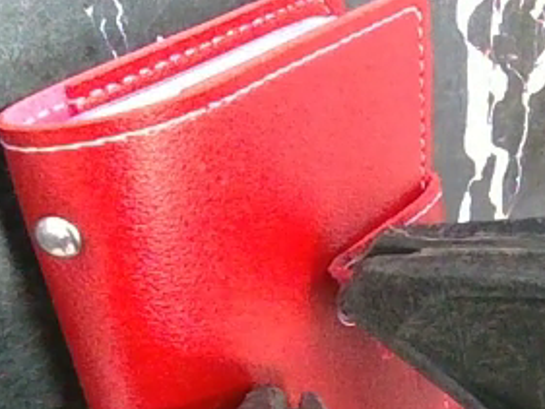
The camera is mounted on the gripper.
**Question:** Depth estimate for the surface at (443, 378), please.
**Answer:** Close to 5.5 in.

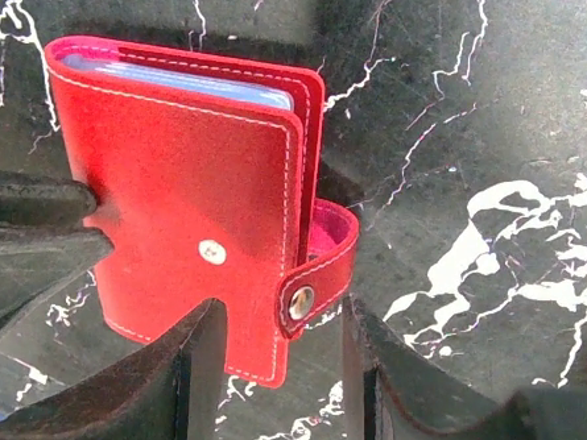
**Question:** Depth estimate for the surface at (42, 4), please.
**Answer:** Close to 6.3 in.

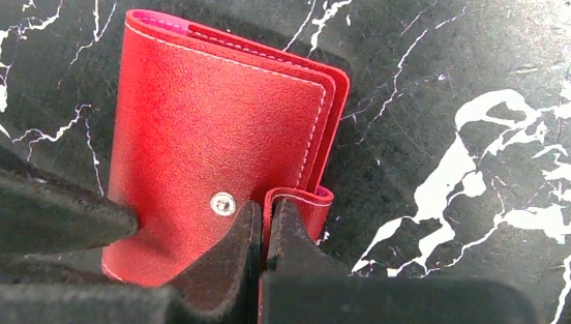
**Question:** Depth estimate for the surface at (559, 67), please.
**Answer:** Close to 4.9 in.

